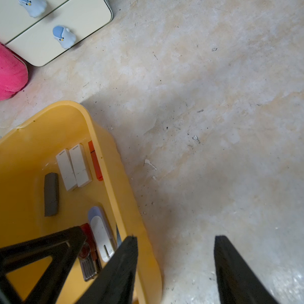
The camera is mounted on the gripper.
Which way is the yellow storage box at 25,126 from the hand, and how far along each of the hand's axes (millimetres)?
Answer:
left: 178 mm, then up: 17 mm, then forward: 134 mm
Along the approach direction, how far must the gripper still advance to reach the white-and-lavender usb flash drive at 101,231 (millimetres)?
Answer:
72 mm
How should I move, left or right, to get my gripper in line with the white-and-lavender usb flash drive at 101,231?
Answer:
left
